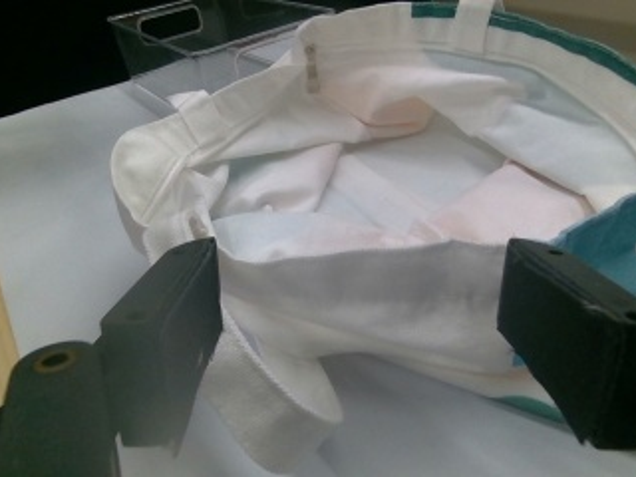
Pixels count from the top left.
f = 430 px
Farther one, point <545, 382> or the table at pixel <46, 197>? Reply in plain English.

Measured from the camera, the farther of point <545, 382> and the table at pixel <46, 197> is the table at pixel <46, 197>.

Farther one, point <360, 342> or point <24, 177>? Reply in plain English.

Measured from the camera, the farther of point <360, 342> and point <24, 177> is point <24, 177>.

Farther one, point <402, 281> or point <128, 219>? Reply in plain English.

Measured from the camera, the farther of point <402, 281> and point <128, 219> is point <128, 219>.

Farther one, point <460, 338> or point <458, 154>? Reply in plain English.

Measured from the camera, the farther of point <460, 338> and point <458, 154> is point <458, 154>.

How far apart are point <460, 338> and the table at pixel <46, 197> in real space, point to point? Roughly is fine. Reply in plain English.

From point <460, 338> to the table at pixel <46, 197> it is 34 centimetres.

